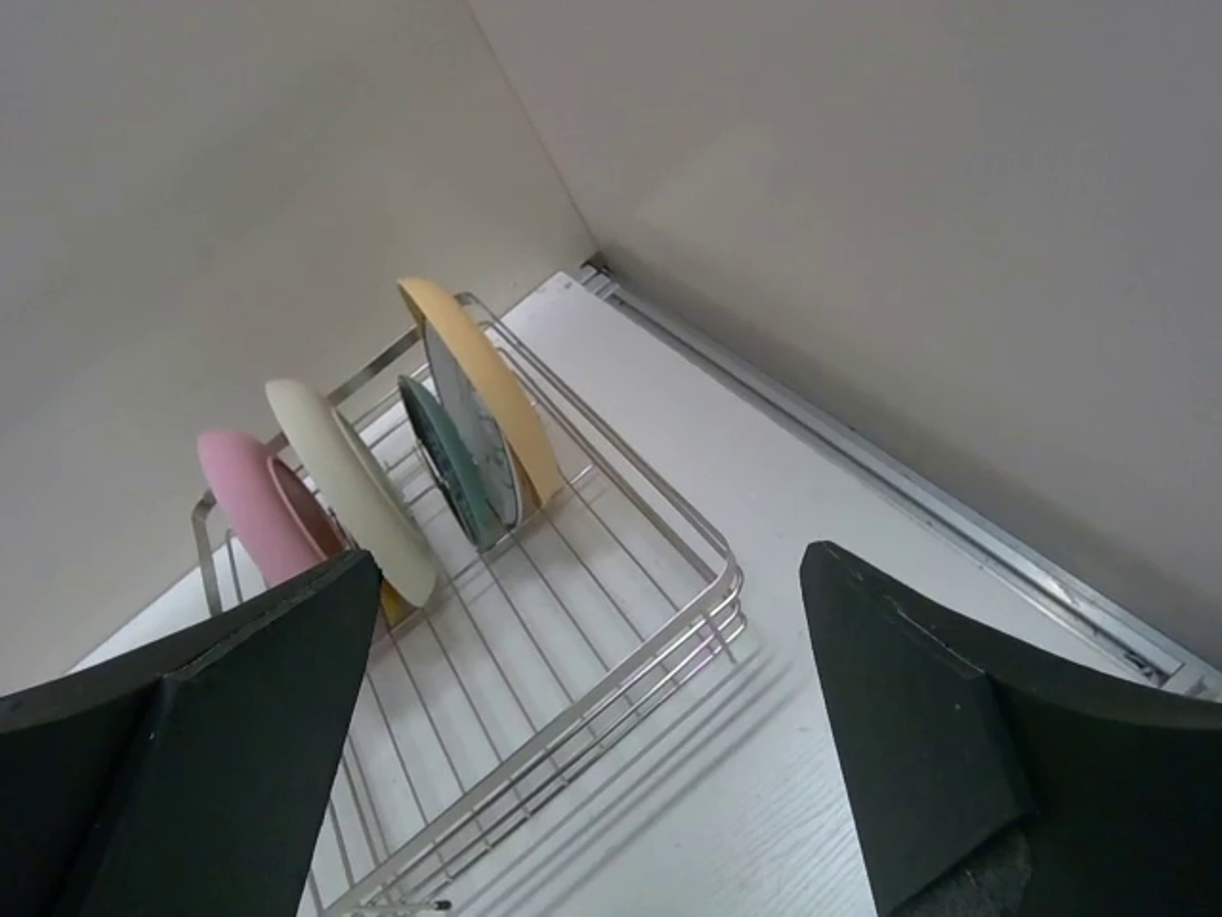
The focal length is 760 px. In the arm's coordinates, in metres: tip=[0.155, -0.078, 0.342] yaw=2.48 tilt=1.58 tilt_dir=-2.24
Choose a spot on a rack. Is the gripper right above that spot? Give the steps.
Rack: at (558, 639)
Spot straight below the gripper: (873, 887)
Gap right in the picture ≈ -0.180 m
Gap up in the picture ≈ 0.174 m
Picture right, in the arm's axes = (cos(yaw), sin(yaw)) = (cos(2.48), sin(2.48)) = (-0.789, 0.614)
Picture up, in the arm's axes = (-sin(yaw), cos(yaw)) = (-0.614, -0.789)
Move = gap right · picture right + gap up · picture up = -0.180 · (-0.789, 0.614) + 0.174 · (-0.614, -0.789) = (0.035, -0.248) m
Goal = tip + move = (0.155, -0.078) + (0.035, -0.248) = (0.190, -0.326) m
Distance to move = √(0.035² + (-0.248)²) = 0.250 m
Lined up (within 0.02 m)? 0.250 ≥ 0.02, so no
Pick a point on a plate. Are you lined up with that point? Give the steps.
Plate: at (455, 472)
Spot straight below the gripper: (873, 887)
Gap right in the picture ≈ -0.235 m
Gap up in the picture ≈ 0.291 m
Picture right, in the arm's axes = (cos(yaw), sin(yaw)) = (cos(2.48), sin(2.48)) = (-0.789, 0.614)
Picture up, in the arm's axes = (-sin(yaw), cos(yaw)) = (-0.614, -0.789)
Move = gap right · picture right + gap up · picture up = -0.235 · (-0.789, 0.614) + 0.291 · (-0.614, -0.789) = (0.007, -0.374) m
Goal = tip + move = (0.155, -0.078) + (0.007, -0.374) = (0.162, -0.452) m
Distance to move = √(0.007² + (-0.374)²) = 0.374 m
Lined up (within 0.02 m)? 0.374 ≥ 0.02, so no
